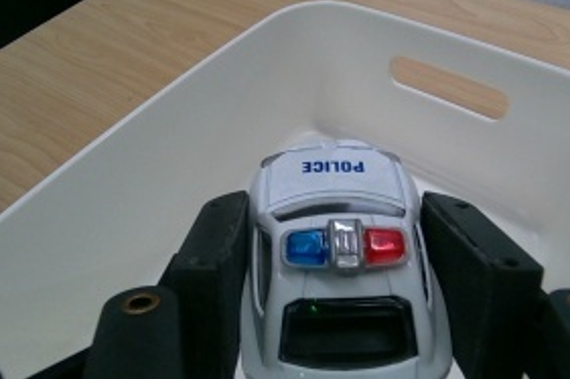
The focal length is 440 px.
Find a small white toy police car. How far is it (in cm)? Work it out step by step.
Position in the image: (343, 315)
Endpoints: (246, 285), (435, 276)
Apparent size = √((435 - 246)² + (285 - 276)²) = 189 px
Real size ≈ 3.7 cm
Distance = focal length · real size / apparent size = 440 · 3.7 / 189 = 8.6 cm
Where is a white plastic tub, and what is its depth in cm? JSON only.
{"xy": [552, 165], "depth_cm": 23.2}
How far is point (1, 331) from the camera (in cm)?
19.7
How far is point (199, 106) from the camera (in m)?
0.240
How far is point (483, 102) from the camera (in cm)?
32.8
